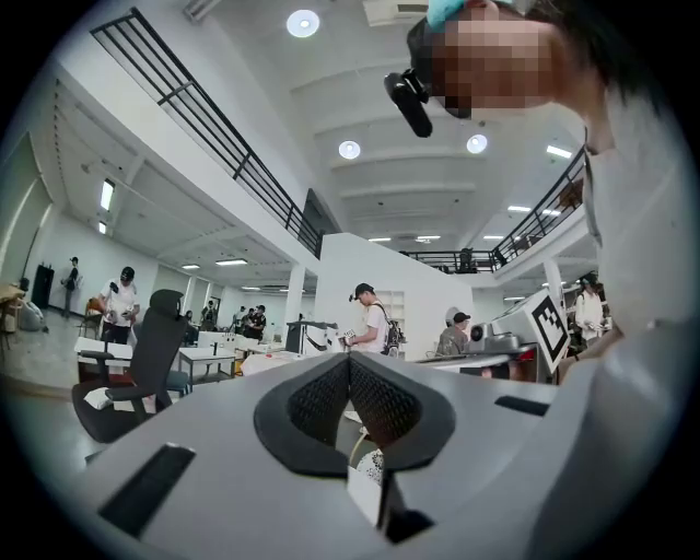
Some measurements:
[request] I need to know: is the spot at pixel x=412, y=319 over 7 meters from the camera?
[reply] No
